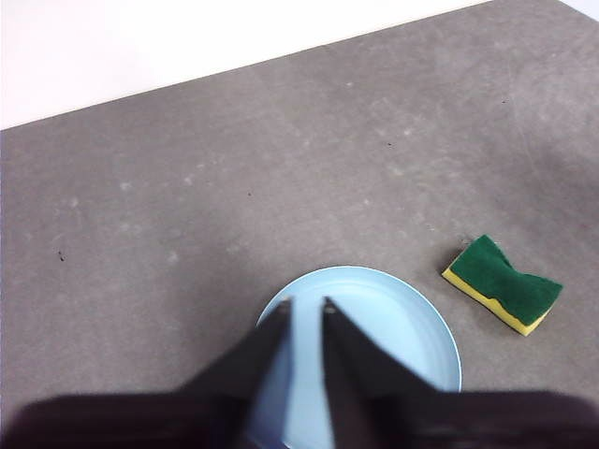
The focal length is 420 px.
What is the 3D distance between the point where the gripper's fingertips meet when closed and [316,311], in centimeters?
34.0

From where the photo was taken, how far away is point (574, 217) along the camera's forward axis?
1.862ft

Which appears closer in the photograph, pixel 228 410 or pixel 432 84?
pixel 228 410

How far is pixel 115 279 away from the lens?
0.495 metres

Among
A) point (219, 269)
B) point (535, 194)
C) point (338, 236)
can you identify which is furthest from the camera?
point (535, 194)

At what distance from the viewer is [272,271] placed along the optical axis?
1.659 ft

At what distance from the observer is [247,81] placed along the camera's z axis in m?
0.755

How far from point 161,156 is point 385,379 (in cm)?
60.7

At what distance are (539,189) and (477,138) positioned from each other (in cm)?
12.4

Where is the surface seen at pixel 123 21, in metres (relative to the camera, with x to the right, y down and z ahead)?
(-0.272, -0.303, 0.633)

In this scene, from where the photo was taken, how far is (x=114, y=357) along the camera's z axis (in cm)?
43.5

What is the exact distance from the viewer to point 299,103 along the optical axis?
719mm

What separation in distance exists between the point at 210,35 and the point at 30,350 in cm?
53.8

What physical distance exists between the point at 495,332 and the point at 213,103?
0.543m

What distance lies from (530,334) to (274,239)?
30.7cm

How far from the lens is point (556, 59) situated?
0.817 metres

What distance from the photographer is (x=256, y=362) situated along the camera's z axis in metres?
0.089

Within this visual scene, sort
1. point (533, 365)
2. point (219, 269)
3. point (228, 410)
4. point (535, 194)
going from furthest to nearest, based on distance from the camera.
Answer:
point (535, 194)
point (219, 269)
point (533, 365)
point (228, 410)

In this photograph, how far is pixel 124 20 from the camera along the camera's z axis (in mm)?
632

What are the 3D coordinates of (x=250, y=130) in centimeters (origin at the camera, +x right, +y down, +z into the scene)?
(-8.9, -15.0, 67.2)

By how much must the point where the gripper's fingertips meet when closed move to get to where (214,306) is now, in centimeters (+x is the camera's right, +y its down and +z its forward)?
(-10.2, 6.4, 34.2)

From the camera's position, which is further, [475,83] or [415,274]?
[475,83]

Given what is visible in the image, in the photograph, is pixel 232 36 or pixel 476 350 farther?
pixel 232 36

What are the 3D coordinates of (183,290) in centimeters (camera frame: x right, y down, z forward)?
(-14.0, 7.5, 48.7)

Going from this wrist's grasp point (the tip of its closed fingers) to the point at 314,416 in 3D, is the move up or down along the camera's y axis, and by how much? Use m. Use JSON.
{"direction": "down", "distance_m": 0.152}

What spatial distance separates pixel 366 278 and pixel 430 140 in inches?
11.60

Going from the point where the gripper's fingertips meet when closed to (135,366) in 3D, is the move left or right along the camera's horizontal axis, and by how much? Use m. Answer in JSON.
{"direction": "left", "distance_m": 0.172}
